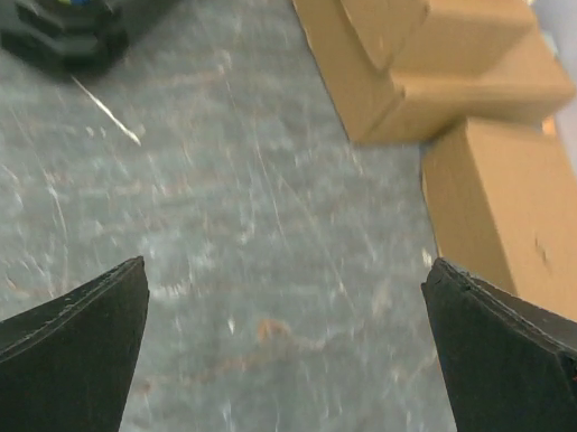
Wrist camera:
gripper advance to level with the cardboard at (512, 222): 10 centimeters
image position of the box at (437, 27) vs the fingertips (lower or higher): higher
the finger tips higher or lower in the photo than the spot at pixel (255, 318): higher
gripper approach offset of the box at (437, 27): 18 centimeters
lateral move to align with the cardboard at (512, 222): right: 14 centimeters
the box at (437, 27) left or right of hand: right
